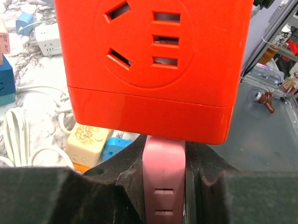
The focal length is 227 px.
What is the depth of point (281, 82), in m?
1.043
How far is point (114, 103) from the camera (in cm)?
7.9
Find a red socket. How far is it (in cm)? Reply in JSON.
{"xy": [154, 46], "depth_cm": 6.7}
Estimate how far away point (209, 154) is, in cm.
9.4
